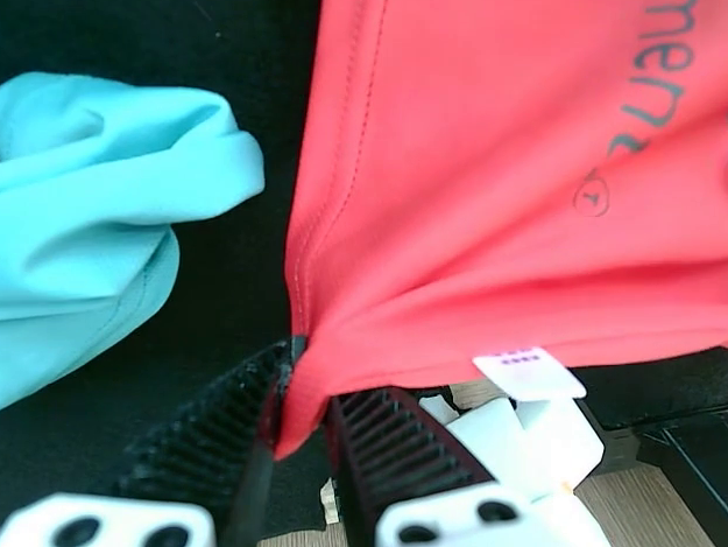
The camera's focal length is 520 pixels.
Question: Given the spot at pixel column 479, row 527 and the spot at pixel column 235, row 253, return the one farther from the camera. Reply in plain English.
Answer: Ranking the spot at pixel column 479, row 527 and the spot at pixel column 235, row 253 by depth, the farther comes out as the spot at pixel column 235, row 253.

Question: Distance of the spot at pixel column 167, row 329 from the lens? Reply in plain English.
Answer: The spot at pixel column 167, row 329 sits 215 millimeters from the camera.

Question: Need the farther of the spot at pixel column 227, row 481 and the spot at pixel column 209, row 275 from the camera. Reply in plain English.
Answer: Of the spot at pixel column 227, row 481 and the spot at pixel column 209, row 275, the camera is farther from the spot at pixel column 209, row 275.

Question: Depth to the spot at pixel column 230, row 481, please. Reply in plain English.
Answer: The estimated depth of the spot at pixel column 230, row 481 from the camera is 86 millimeters.

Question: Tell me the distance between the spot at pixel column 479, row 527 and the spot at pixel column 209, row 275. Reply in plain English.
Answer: The direct distance between the spot at pixel column 479, row 527 and the spot at pixel column 209, row 275 works out to 155 millimeters.

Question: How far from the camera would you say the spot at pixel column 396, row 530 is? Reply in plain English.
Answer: The depth of the spot at pixel column 396, row 530 is 74 millimeters.

